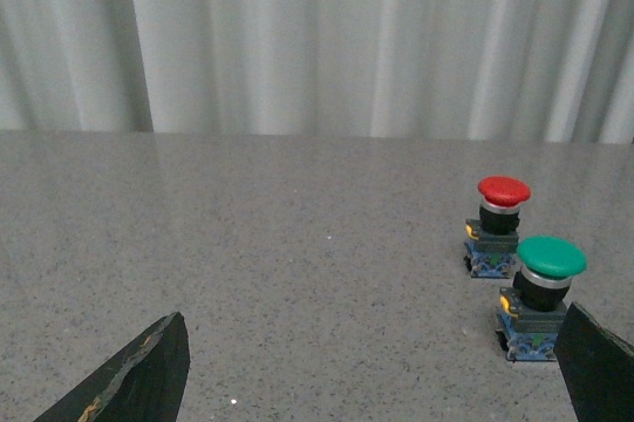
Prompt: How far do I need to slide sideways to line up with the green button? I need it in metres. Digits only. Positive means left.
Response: -0.120

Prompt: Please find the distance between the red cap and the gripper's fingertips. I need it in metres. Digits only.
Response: 0.276

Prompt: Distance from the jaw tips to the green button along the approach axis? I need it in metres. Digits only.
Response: 0.142

